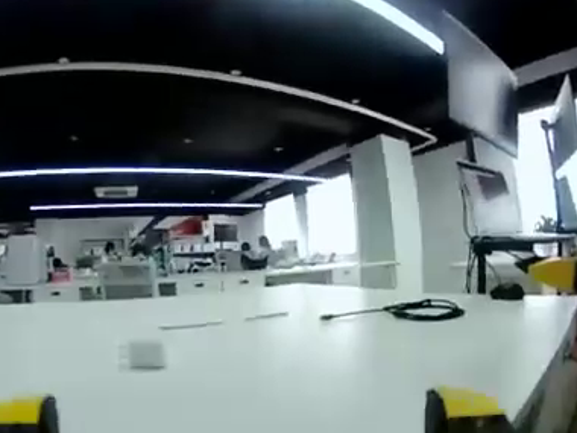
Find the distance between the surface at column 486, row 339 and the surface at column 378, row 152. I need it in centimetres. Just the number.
481.3
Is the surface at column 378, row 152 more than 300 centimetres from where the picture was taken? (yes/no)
yes
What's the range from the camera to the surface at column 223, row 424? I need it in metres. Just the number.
0.212
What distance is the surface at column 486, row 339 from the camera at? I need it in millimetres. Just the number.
361
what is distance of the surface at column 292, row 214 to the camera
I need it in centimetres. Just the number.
605.0
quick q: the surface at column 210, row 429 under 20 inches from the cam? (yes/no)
yes
